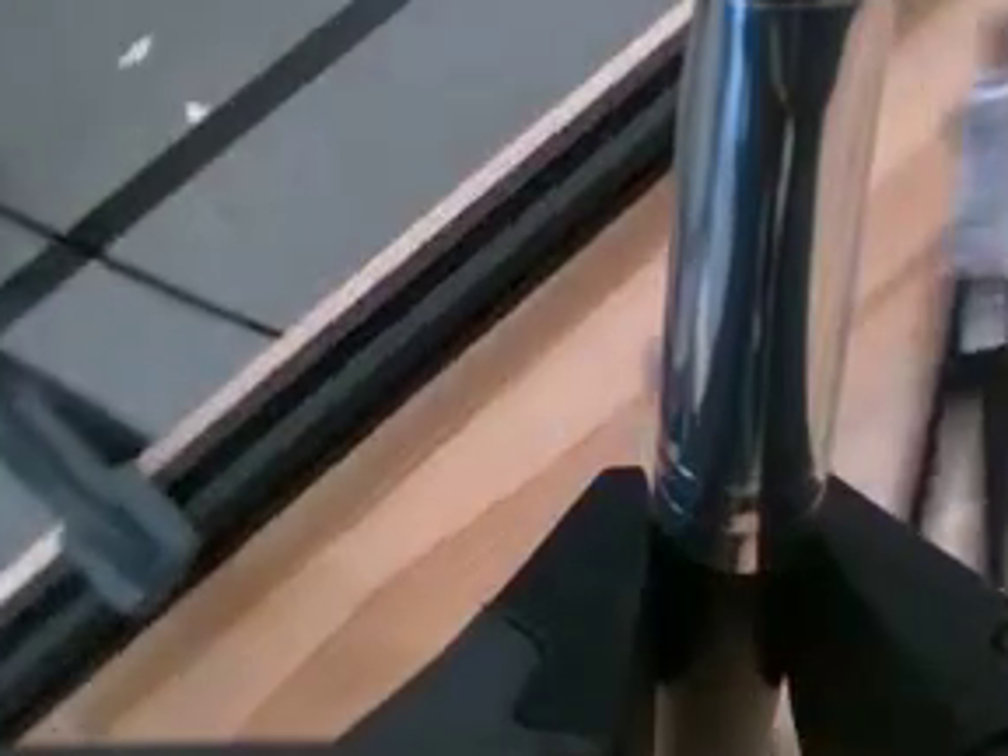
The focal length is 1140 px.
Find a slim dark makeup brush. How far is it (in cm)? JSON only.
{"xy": [1006, 215], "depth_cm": 16.4}
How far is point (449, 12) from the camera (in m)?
1.476
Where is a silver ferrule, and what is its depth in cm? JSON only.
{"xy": [789, 57], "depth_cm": 6.9}
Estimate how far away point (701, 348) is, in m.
0.081
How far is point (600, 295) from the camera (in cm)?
28.0
